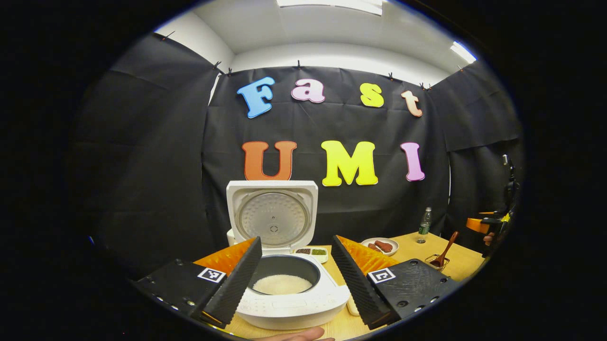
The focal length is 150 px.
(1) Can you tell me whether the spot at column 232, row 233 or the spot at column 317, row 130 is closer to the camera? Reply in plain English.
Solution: I'd say the spot at column 232, row 233.
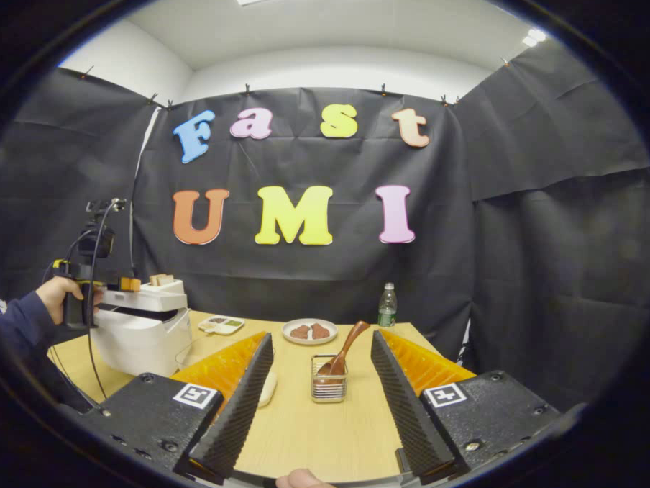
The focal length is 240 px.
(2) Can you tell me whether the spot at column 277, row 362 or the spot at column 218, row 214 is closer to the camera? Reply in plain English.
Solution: I'd say the spot at column 277, row 362.
